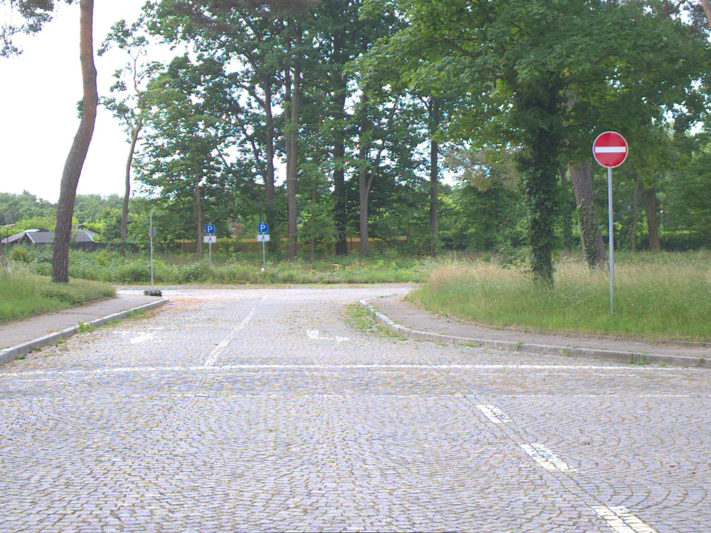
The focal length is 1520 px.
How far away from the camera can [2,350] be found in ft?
71.3

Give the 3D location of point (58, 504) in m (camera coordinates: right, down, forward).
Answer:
(-1.71, 1.37, 8.78)

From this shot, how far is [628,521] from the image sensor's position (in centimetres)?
837

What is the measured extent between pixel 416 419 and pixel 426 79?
1483 cm

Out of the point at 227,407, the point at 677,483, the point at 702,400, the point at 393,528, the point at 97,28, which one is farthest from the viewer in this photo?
the point at 97,28

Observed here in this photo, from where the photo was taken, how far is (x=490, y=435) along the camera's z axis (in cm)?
1227

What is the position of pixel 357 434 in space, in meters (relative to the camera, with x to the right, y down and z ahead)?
(0.02, 1.33, 12.17)

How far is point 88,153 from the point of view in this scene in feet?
150

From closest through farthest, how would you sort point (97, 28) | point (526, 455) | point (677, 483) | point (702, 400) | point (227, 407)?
point (677, 483)
point (526, 455)
point (227, 407)
point (702, 400)
point (97, 28)

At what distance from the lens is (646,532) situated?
26.6 feet

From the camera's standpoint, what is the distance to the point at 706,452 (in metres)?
11.3

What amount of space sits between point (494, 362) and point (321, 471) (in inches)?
411

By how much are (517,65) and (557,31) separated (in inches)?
53.7

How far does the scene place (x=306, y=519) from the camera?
8439 millimetres

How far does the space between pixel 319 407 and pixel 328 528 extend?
6.22 m

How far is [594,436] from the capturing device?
40.1 ft

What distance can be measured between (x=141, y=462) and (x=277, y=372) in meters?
7.97

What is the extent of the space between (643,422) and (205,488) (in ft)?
16.7

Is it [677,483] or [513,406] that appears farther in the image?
[513,406]

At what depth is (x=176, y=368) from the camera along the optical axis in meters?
19.6

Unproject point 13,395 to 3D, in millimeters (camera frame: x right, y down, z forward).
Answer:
(-3627, 1353, 16126)

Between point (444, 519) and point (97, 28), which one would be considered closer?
point (444, 519)
